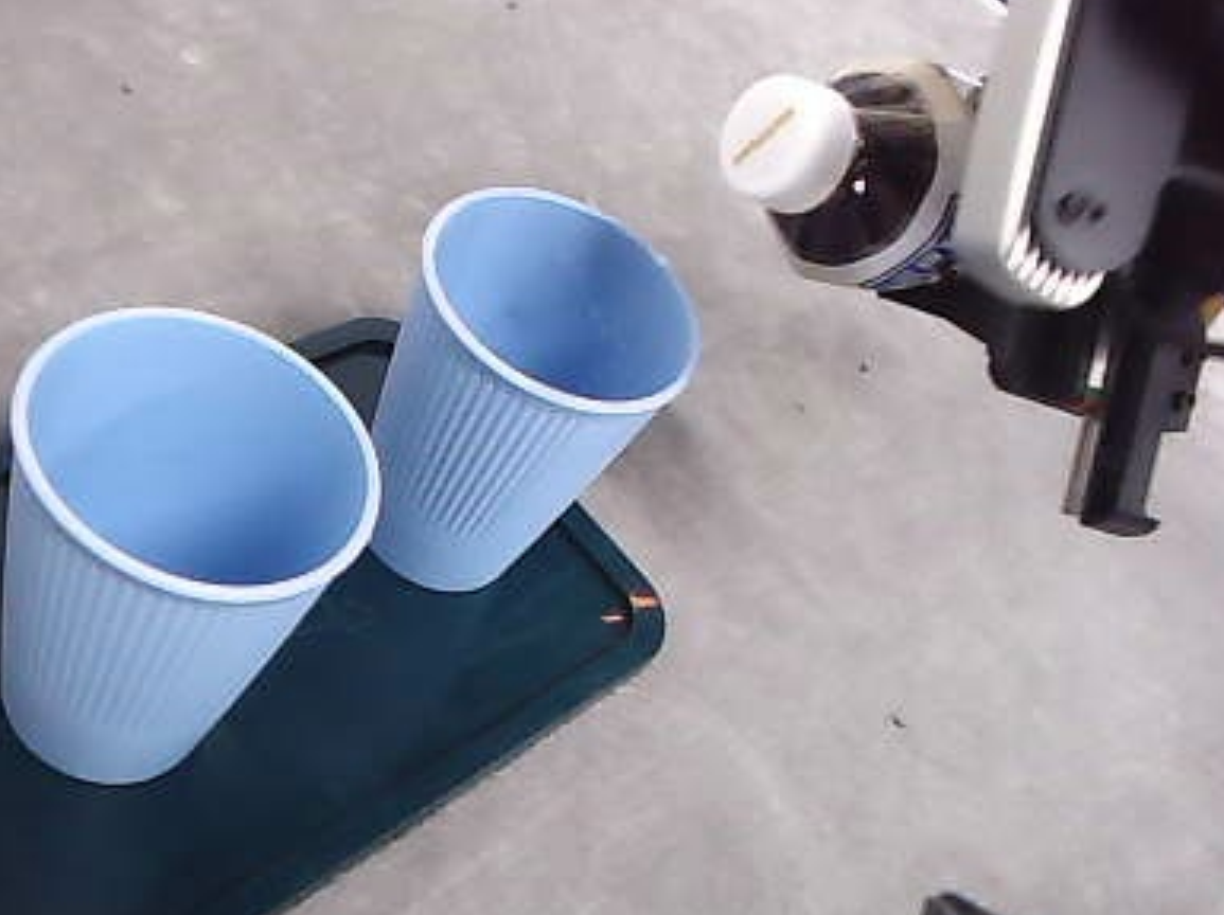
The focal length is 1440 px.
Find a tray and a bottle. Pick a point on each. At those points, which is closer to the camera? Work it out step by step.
Tray: pixel (74, 897), depth: about 36.6 cm
Bottle: pixel (853, 160), depth: about 32.8 cm
Depths: 32.8 < 36.6
Answer: bottle
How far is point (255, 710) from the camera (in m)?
0.418
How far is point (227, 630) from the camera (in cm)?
31.7
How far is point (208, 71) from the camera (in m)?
0.586
